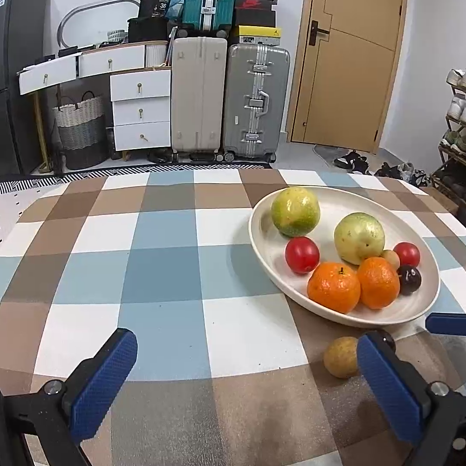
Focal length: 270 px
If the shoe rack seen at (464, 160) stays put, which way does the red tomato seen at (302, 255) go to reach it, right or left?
right
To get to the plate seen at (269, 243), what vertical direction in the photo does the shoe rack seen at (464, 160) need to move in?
down
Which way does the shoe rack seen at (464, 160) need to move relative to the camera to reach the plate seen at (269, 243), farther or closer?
closer
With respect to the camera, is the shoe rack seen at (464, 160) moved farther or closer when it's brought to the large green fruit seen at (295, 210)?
closer
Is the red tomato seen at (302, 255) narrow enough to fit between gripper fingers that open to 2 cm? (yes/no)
no
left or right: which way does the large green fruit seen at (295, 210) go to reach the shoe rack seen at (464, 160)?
right
